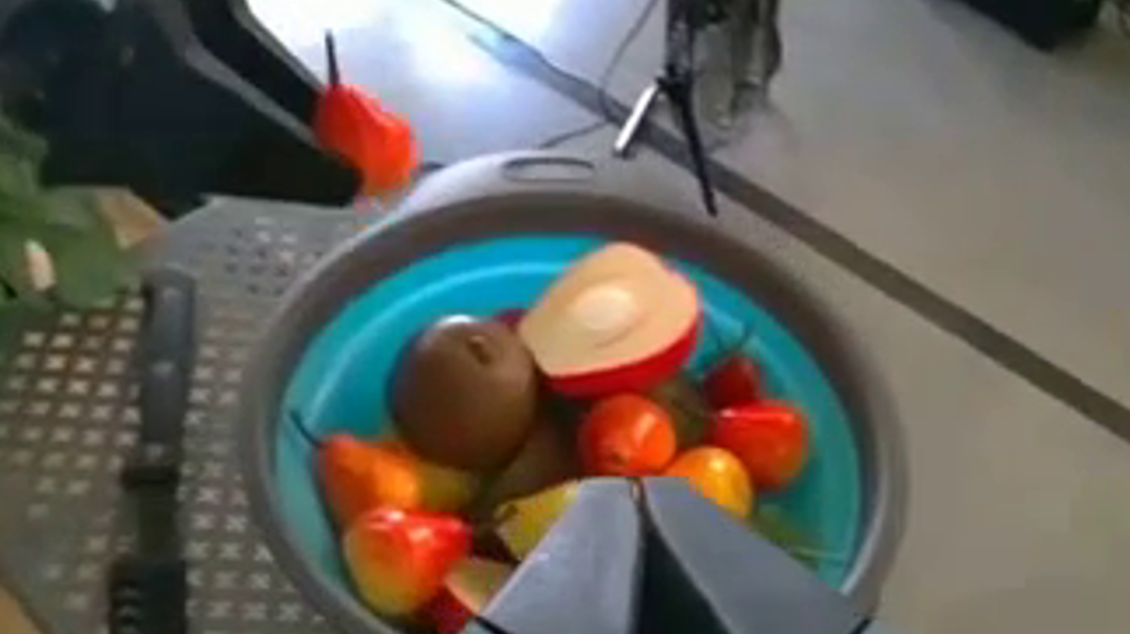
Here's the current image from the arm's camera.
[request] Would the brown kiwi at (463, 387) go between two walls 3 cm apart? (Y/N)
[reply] N
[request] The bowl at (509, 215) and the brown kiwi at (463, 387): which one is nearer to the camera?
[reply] It looks like the brown kiwi is nearer.
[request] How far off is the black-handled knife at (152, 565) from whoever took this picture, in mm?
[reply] About 369 mm.
